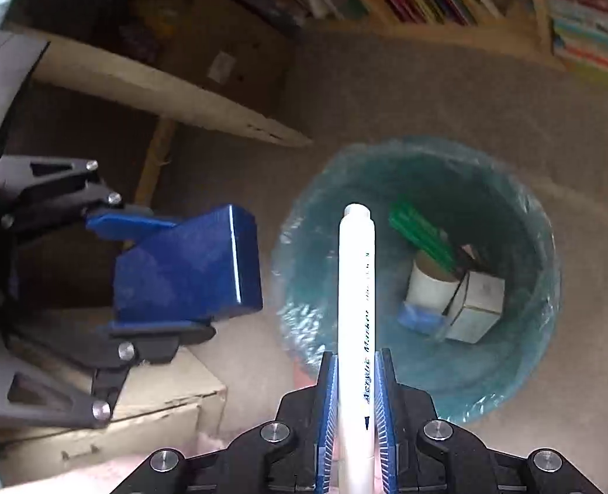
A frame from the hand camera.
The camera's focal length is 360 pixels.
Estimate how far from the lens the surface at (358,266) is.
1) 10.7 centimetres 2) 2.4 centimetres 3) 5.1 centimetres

1

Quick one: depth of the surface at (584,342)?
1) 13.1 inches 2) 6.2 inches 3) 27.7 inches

1

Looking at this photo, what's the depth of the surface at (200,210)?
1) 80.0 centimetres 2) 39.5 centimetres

1

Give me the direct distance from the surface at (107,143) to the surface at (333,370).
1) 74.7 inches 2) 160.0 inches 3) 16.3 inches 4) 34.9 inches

4

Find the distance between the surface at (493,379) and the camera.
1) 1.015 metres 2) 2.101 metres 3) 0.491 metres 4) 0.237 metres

4

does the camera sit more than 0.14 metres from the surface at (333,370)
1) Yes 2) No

2

